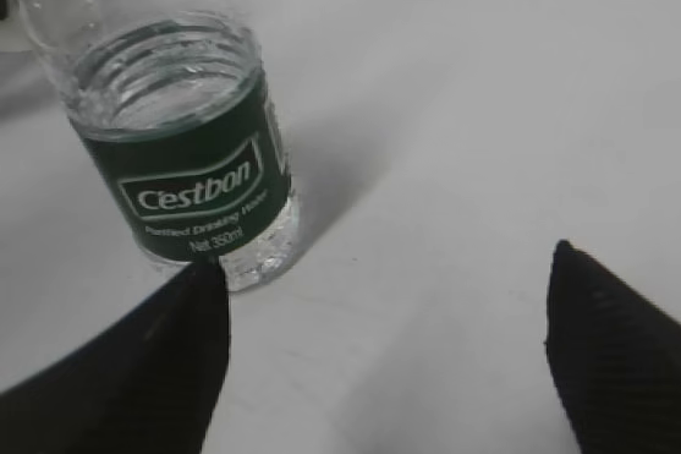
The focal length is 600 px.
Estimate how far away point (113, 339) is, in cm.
8.7
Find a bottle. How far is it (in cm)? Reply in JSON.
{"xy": [164, 82], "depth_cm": 17.4}
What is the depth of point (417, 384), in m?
0.197
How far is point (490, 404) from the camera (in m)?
0.190
